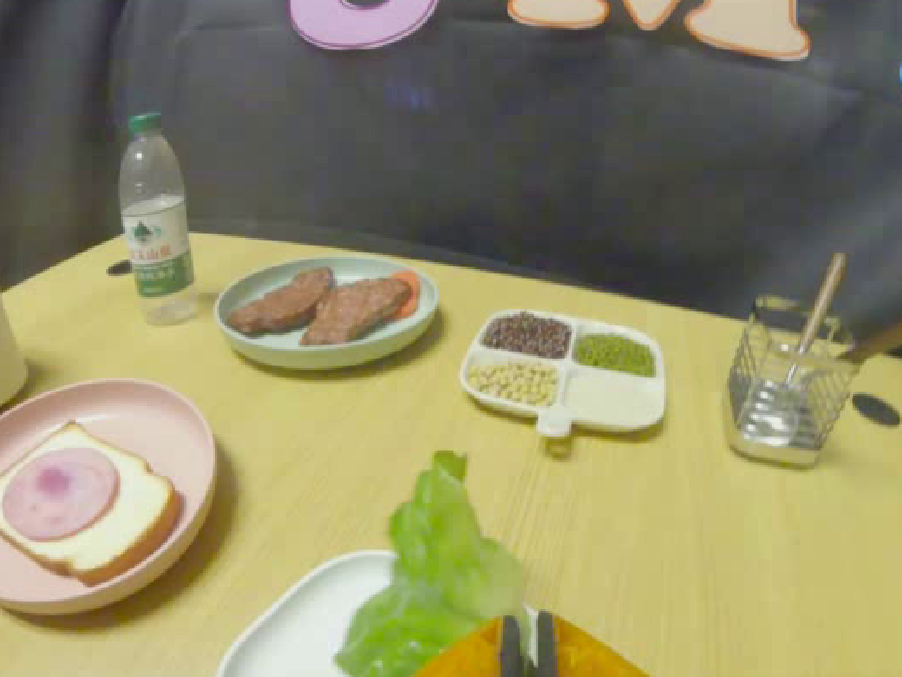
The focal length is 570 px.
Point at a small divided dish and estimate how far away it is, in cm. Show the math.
Location: (602, 398)
Edges: (463, 358), (664, 396)
Apparent size = √((664 - 463)² + (396 - 358)²) = 205 px
True size ≈ 16.9 cm
Distance from the camera = focal length × true size / apparent size = 570 × 16.9 / 205 = 47.0 cm
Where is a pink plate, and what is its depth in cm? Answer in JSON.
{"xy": [125, 410], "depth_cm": 34.2}
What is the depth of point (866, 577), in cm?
31.1
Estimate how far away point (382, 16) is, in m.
0.572
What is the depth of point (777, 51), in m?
0.489
